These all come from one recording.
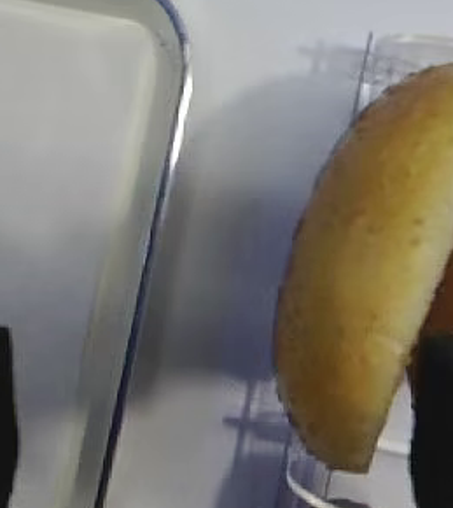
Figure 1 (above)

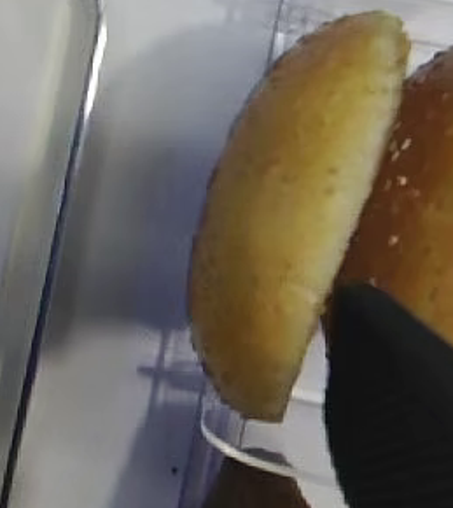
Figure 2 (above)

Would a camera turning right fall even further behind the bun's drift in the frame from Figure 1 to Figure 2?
yes
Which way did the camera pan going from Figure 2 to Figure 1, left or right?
left
